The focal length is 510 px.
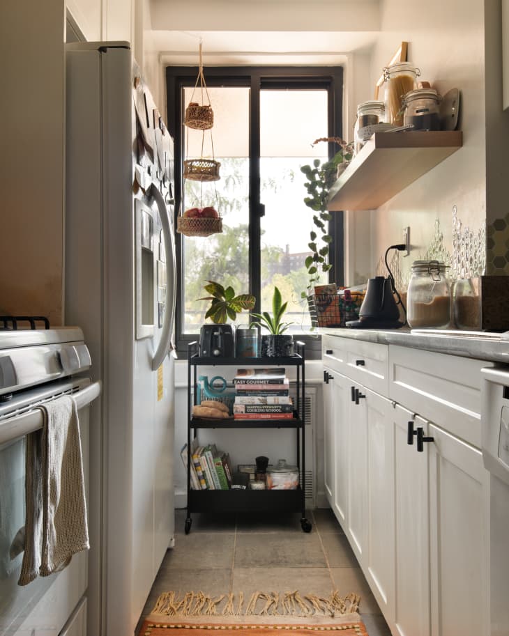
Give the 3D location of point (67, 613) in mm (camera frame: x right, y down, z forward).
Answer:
(-436, 689, 1197)

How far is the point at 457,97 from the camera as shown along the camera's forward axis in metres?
1.80

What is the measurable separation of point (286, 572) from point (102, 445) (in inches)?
41.4

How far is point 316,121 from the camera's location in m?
3.13

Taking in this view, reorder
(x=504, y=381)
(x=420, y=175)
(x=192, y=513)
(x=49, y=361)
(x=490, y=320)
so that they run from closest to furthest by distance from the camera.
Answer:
(x=504, y=381)
(x=49, y=361)
(x=490, y=320)
(x=420, y=175)
(x=192, y=513)

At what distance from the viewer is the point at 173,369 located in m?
2.27

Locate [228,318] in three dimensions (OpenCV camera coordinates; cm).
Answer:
(-15, 0, 302)

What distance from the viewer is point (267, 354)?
2631 mm

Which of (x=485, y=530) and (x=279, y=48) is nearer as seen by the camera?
(x=485, y=530)

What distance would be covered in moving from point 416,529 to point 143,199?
47.2 inches

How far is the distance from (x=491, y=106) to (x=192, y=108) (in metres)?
1.47

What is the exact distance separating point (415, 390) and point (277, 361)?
1.35 m

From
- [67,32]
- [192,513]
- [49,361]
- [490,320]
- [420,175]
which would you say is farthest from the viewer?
[192,513]

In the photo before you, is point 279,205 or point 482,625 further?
point 279,205

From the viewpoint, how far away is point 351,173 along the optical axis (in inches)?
87.7

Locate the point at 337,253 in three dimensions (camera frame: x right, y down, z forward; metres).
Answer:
(0.50, -0.39, 3.10)

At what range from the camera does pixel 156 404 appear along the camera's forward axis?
1.86 metres

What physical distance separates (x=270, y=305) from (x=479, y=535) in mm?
2283

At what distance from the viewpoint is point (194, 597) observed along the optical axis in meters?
1.88

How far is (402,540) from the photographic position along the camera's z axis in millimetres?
1312

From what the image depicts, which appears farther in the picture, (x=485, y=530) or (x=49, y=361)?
(x=49, y=361)

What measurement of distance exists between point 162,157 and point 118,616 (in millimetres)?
1537

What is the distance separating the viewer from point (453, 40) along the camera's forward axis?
6.06 feet
